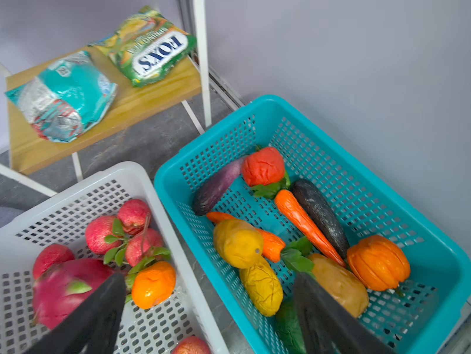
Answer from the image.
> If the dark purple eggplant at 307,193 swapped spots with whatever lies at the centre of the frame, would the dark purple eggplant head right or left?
left
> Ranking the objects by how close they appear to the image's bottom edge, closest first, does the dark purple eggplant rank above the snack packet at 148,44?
yes
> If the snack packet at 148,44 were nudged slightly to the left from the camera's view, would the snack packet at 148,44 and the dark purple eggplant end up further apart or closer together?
further apart
